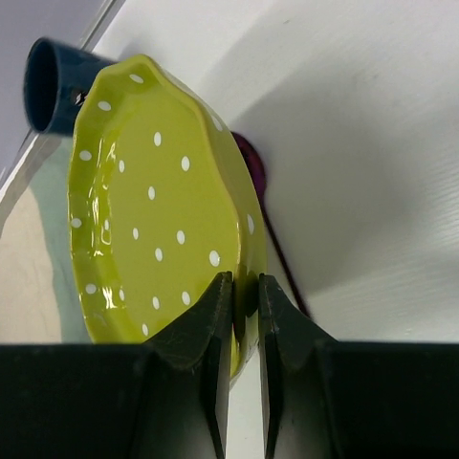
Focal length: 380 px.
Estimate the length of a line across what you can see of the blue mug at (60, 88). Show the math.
True size ≈ 8.7 cm
Endpoints: (44, 132), (75, 48)
Apparent size = √((75 - 44)² + (132 - 48)²) = 90 px
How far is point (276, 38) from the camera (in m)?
0.27
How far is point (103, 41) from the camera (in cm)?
43.9
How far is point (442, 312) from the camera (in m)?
0.20
